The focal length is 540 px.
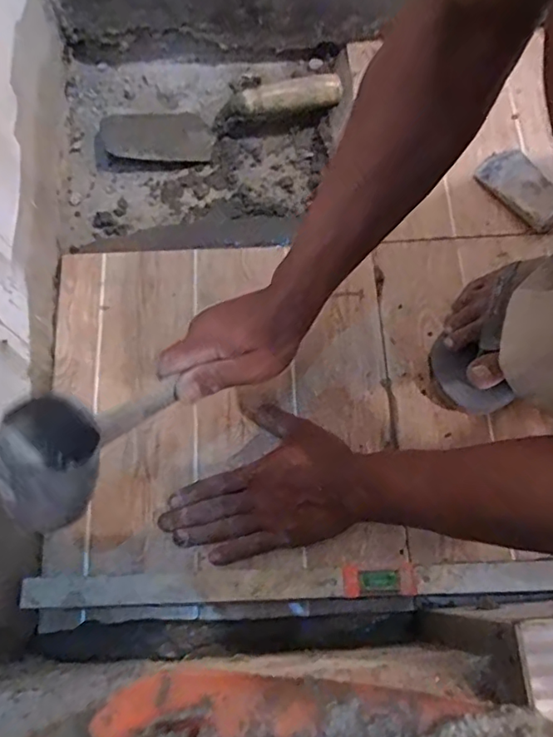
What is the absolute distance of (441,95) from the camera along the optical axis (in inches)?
15.92

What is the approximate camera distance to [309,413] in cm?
55.3

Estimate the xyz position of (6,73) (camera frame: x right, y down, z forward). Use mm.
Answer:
(-256, -277, 557)

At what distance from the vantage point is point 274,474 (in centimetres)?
49.8

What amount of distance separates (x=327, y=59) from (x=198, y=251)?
1.180ft

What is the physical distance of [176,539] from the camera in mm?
494

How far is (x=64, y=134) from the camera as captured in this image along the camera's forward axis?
72.5 cm

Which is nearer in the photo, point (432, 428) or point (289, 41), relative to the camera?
point (432, 428)

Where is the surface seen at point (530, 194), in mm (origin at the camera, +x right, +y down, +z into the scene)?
(290, -196, 636)

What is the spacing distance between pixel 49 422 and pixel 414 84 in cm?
33.3

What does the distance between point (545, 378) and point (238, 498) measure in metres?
0.28

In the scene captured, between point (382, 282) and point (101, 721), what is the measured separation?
0.54 m

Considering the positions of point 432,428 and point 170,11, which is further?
point 170,11

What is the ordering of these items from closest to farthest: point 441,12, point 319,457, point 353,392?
point 441,12 → point 319,457 → point 353,392

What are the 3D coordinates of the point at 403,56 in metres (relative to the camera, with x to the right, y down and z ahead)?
(0.087, -0.210, 0.392)

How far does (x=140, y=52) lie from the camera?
77.9 centimetres

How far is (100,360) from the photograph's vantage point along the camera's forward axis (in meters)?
0.57

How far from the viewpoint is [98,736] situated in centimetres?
12.5

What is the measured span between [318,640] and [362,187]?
37.9cm

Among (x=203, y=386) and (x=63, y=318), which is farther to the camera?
(x=63, y=318)

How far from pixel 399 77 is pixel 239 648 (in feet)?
1.51

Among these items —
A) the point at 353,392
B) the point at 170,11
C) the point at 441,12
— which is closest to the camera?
the point at 441,12

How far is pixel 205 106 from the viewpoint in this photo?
2.479 ft
